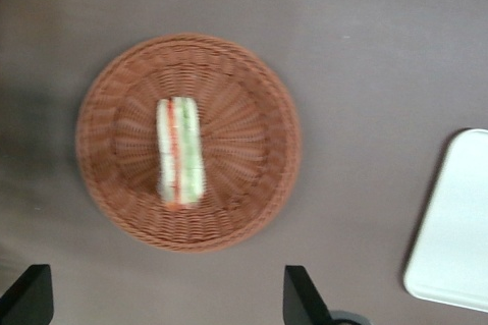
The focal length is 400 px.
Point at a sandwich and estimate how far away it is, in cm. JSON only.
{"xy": [179, 151], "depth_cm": 48.9}
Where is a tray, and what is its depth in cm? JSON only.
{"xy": [472, 221], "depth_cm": 56.5}
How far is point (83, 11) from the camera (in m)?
0.54
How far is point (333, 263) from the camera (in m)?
0.59
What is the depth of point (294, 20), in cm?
52.6
